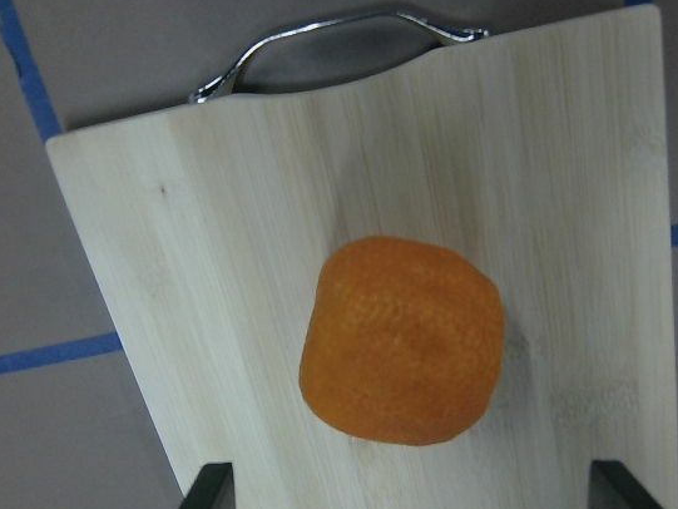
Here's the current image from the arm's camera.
Pixel <637, 218> appears at a camera distance of 9.0 inches.
Pixel <35, 386> has a depth from the camera of 11.6 inches.
In the real scene, pixel <638, 8> and pixel <476, 283> are separated by 4.5 inches, point to point.
Of pixel <544, 281> and pixel <476, 283>, the lower depth value goes to pixel <476, 283>.
The depth at pixel <638, 8> is 8.1 inches.
The distance between the lens and pixel <396, 179> is 9.1 inches.
